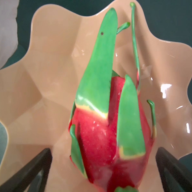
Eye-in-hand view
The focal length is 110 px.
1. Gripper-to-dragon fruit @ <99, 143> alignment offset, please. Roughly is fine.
0.00 metres to the left; 0.02 metres up
